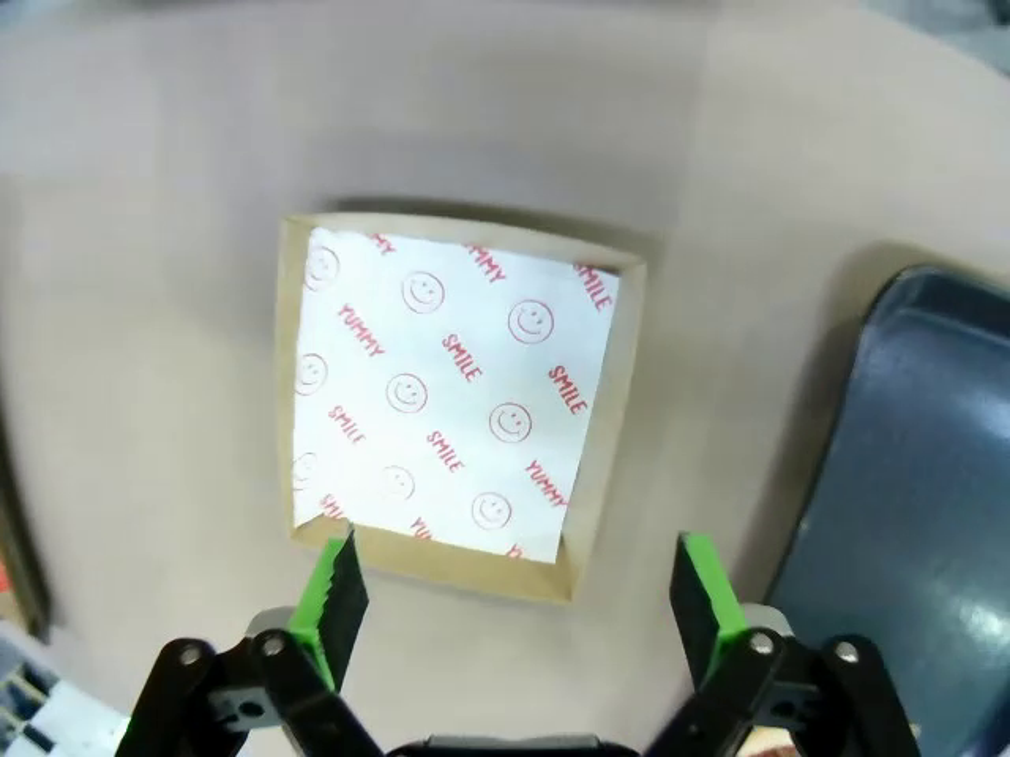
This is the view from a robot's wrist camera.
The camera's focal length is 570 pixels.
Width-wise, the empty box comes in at 14.1 cm.
